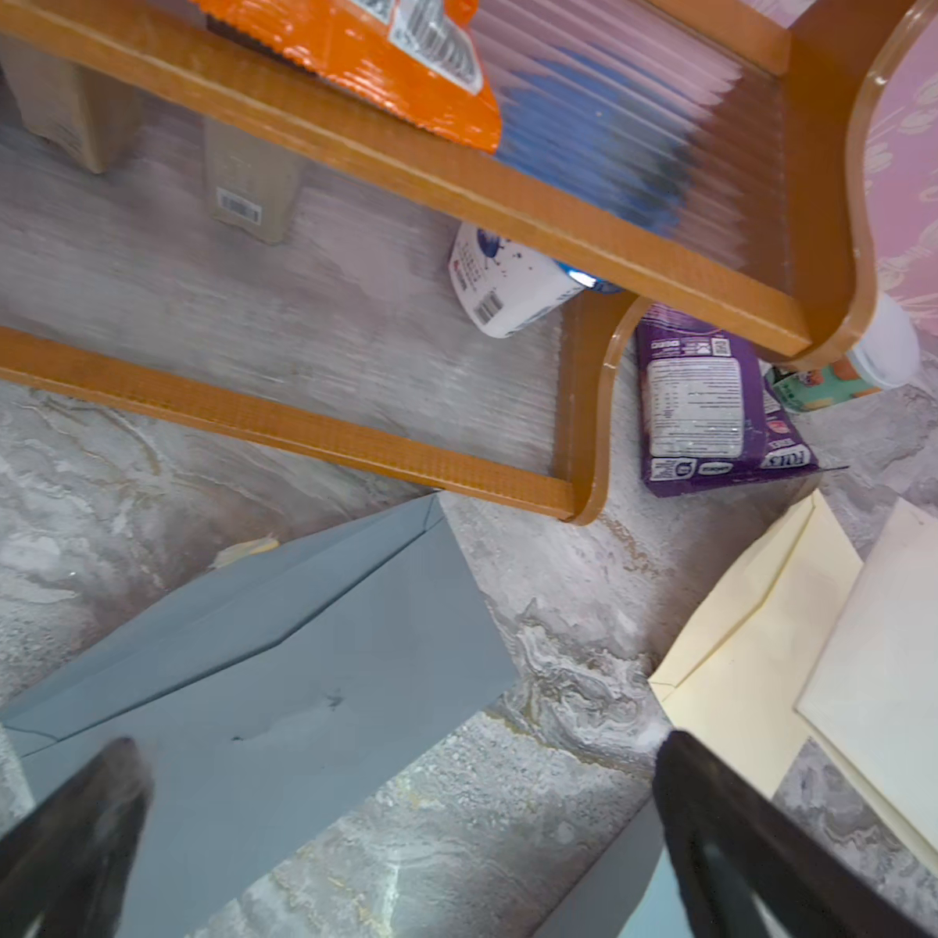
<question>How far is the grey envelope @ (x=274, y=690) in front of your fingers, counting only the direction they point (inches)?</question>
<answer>4.6</answer>
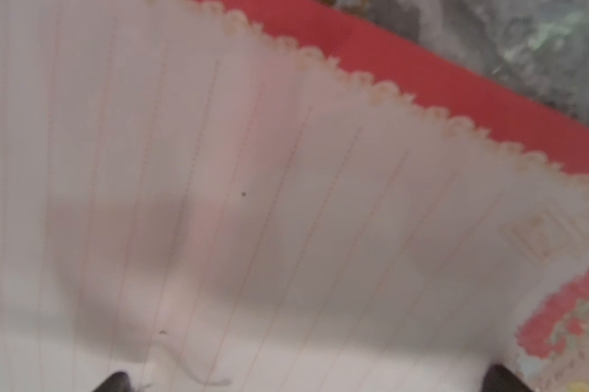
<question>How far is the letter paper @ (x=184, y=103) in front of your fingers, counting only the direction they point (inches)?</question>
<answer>0.2</answer>
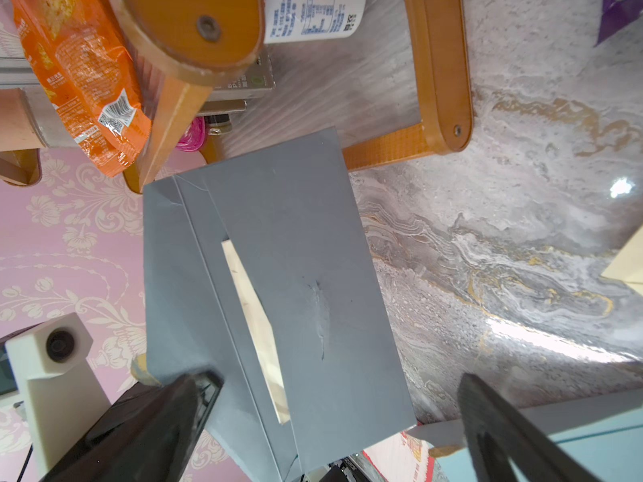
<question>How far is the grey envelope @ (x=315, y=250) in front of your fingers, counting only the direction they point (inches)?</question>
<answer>3.4</answer>
